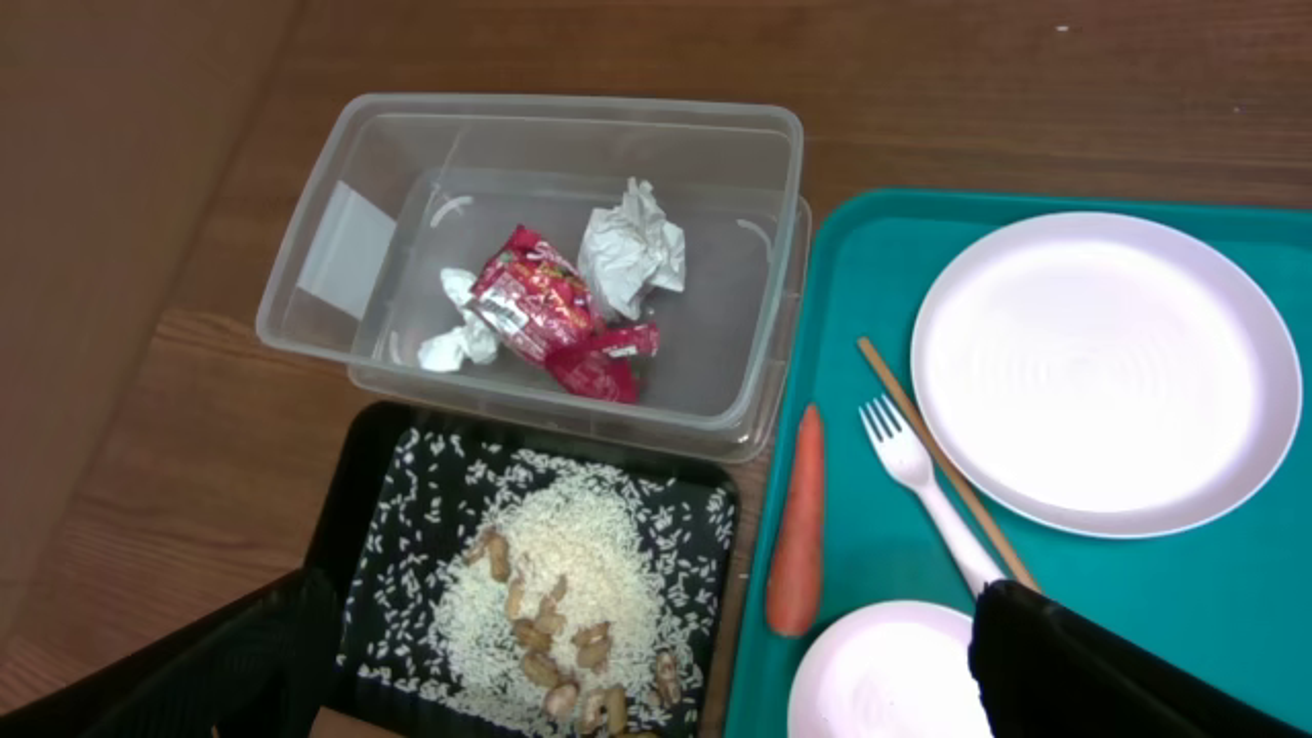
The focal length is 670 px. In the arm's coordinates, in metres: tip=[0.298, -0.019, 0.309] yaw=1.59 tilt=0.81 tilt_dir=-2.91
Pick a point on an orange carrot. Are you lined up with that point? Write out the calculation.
Orange carrot: at (794, 583)
Going straight down, the gripper lands at: (774, 603)
Offset right in the image ≈ 0.011 m
Offset up in the image ≈ 0.011 m
Image right, in the arm's axes = (cos(yaw), sin(yaw)) = (cos(1.59), sin(1.59)) = (-0.019, 1.000)
Image up, in the arm's axes = (-sin(yaw), cos(yaw)) = (-1.000, -0.019)
Move = offset right × image right + offset up × image up = 0.011 × (-0.019, 1.000) + 0.011 × (-1.000, -0.019) = (-0.011, 0.011) m
Target = tip + move = (0.298, -0.019) + (-0.011, 0.011) = (0.287, -0.008) m
Length of the move = √((-0.011)² + 0.011²) = 0.016 m
Lined up (within 0.02 m)? 0.016 < 0.02, so yes
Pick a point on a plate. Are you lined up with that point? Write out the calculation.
Plate: at (1110, 380)
Going straight down, the gripper lands at: (774, 603)
Offset right in the image ≈ 0.192 m
Offset up in the image ≈ 0.118 m
Image right, in the arm's axes = (cos(yaw), sin(yaw)) = (cos(1.59), sin(1.59)) = (-0.019, 1.000)
Image up, in the arm's axes = (-sin(yaw), cos(yaw)) = (-1.000, -0.019)
Move = offset right × image right + offset up × image up = 0.192 × (-0.019, 1.000) + 0.118 × (-1.000, -0.019) = (-0.122, 0.190) m
Target = tip + move = (0.298, -0.019) + (-0.122, 0.190) = (0.176, 0.171) m
Length of the move = √((-0.122)² + 0.190²) = 0.226 m
Lined up (within 0.02 m)? 0.226 ≥ 0.02, so no
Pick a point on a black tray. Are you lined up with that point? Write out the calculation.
Black tray: at (361, 698)
Going straight down, the gripper lands at: (774, 603)
Offset right in the image ≈ -0.267 m
Offset up in the image ≈ -0.060 m
Image right, in the arm's axes = (cos(yaw), sin(yaw)) = (cos(1.59), sin(1.59)) = (-0.019, 1.000)
Image up, in the arm's axes = (-sin(yaw), cos(yaw)) = (-1.000, -0.019)
Move = offset right × image right + offset up × image up = -0.267 × (-0.019, 1.000) + (-0.060) × (-1.000, -0.019) = (0.065, -0.266) m
Target = tip + move = (0.298, -0.019) + (0.065, -0.266) = (0.363, -0.285) m
Length of the move = √(0.065² + (-0.266)²) = 0.274 m
Lined up (within 0.02 m)? 0.274 ≥ 0.02, so no
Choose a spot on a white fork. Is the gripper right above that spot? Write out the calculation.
White fork: at (898, 449)
Going straight down, the gripper lands at: (774, 603)
Offset right in the image ≈ 0.075 m
Offset up in the image ≈ 0.084 m
Image right, in the arm's axes = (cos(yaw), sin(yaw)) = (cos(1.59), sin(1.59)) = (-0.019, 1.000)
Image up, in the arm's axes = (-sin(yaw), cos(yaw)) = (-1.000, -0.019)
Move = offset right × image right + offset up × image up = 0.075 × (-0.019, 1.000) + 0.084 × (-1.000, -0.019) = (-0.085, 0.073) m
Target = tip + move = (0.298, -0.019) + (-0.085, 0.073) = (0.213, 0.054) m
Length of the move = √((-0.085)² + 0.073²) = 0.112 m
Lined up (within 0.02 m)? 0.112 ≥ 0.02, so no
